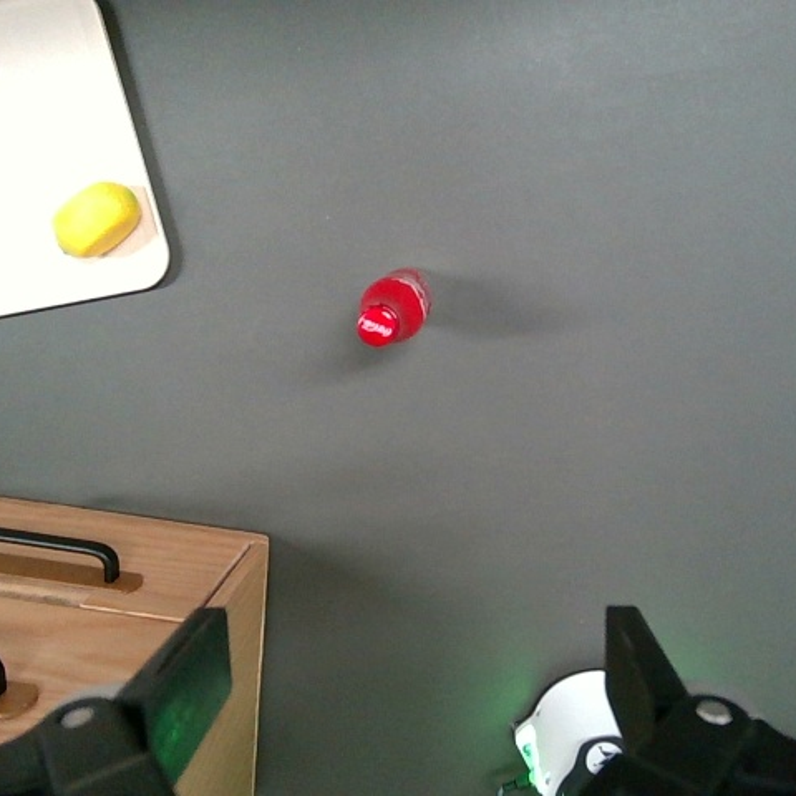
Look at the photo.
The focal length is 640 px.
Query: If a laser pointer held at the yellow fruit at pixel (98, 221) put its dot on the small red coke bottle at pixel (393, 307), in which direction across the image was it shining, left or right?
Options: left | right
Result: right
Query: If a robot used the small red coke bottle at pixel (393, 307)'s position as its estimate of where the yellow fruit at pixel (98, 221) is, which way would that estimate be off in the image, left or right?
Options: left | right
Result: right
